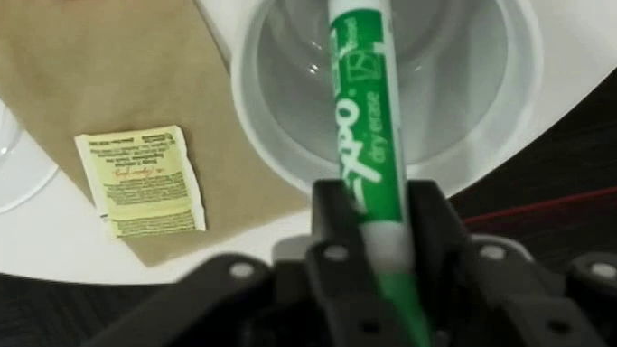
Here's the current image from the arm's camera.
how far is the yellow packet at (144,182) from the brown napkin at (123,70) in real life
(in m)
About 0.062 m.
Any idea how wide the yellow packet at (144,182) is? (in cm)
5.6 cm wide.
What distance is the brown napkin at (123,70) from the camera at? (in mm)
About 312 mm from the camera.
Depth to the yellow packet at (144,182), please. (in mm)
Around 341 mm.
